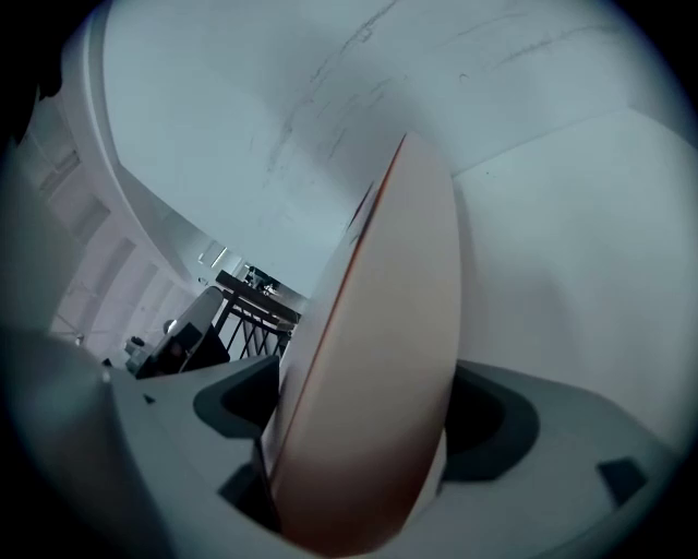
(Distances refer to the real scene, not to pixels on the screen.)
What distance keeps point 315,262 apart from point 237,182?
388 mm

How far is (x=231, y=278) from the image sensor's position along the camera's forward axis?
175.5 centimetres

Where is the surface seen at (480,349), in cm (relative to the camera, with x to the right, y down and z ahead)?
(12.3, 6.9, 12.7)

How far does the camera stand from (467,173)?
0.779 ft

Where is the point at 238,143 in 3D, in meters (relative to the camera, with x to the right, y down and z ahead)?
(-0.279, -0.329, 0.288)

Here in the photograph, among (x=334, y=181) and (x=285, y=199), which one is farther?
(x=285, y=199)

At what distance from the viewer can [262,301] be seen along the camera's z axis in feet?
6.610

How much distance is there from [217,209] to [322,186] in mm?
487

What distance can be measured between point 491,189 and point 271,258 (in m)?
0.792

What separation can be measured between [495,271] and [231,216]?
2.512 ft

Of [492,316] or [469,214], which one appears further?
[469,214]

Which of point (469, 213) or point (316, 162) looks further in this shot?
point (316, 162)

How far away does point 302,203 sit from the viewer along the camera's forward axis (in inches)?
16.26

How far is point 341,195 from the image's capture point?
0.367 m

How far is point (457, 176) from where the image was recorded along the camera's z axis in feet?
0.833

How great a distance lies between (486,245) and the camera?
6.57 inches

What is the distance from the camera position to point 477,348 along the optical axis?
0.130m
